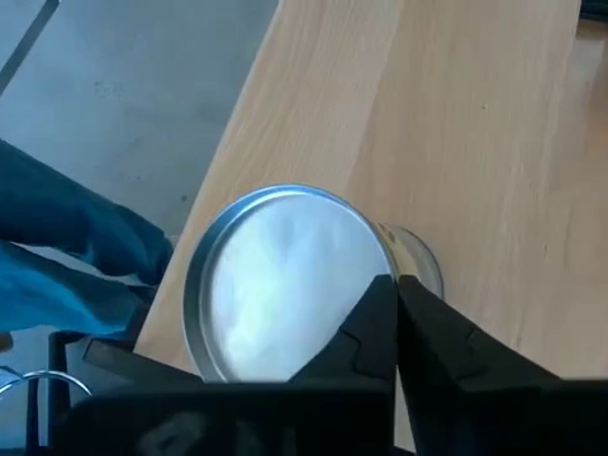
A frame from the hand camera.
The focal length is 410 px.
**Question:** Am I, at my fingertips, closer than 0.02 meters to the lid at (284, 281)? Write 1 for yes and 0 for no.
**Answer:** 0

